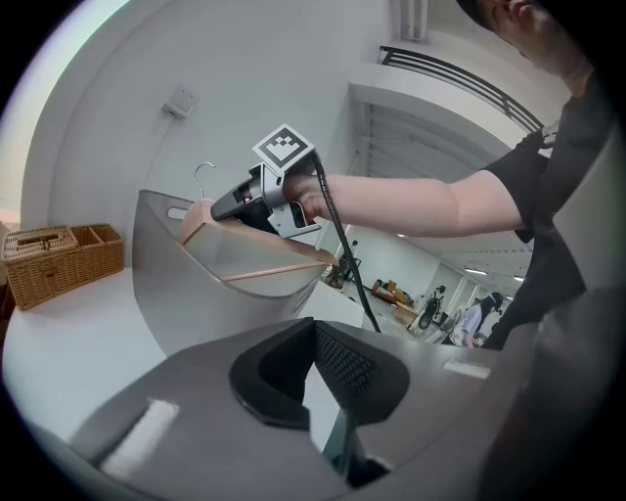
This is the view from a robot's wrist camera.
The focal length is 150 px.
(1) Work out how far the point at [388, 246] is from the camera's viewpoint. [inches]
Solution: 197.4 in.
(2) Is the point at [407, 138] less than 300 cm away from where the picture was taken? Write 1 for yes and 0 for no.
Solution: 1
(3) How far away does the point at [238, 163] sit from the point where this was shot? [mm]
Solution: 559 mm.
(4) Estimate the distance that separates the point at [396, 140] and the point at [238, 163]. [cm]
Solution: 221.2 cm.
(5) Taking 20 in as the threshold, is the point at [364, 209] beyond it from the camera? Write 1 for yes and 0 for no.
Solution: 0
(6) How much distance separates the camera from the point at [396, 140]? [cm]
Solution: 166.4 cm.
